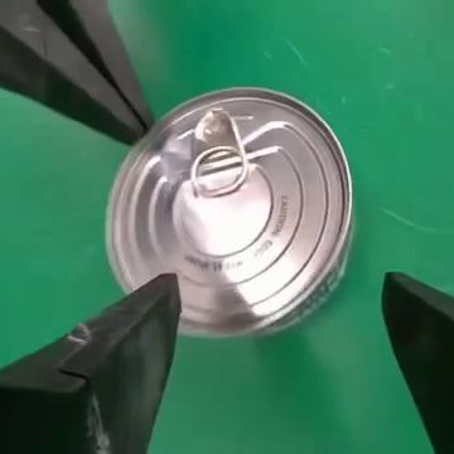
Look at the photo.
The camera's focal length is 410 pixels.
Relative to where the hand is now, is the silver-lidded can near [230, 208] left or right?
left

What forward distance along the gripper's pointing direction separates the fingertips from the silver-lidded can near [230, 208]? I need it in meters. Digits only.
0.031

